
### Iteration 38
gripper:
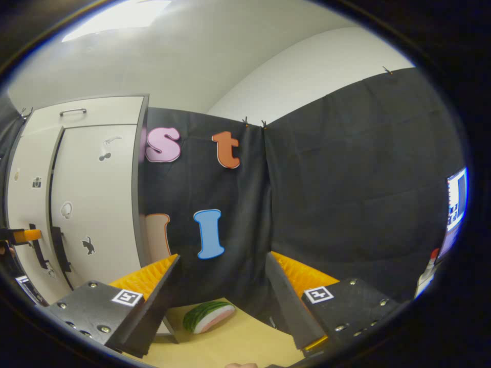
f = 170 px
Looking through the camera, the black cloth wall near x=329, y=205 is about 29.3 inches away.
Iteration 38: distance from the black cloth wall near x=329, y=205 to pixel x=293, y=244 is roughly 12.9 inches

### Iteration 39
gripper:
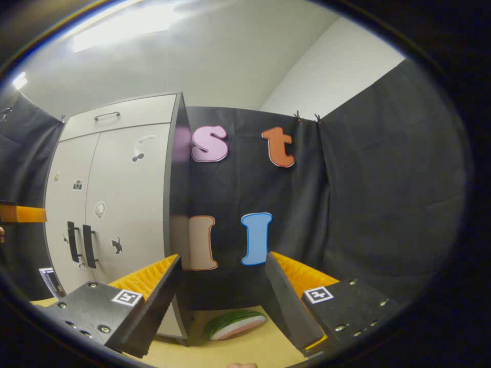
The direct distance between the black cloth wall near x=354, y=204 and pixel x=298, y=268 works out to 29.8 inches.
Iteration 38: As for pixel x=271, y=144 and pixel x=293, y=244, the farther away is pixel x=271, y=144.
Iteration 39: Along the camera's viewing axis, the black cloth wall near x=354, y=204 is 26.8 inches out.
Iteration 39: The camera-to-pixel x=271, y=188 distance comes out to 32.3 inches.
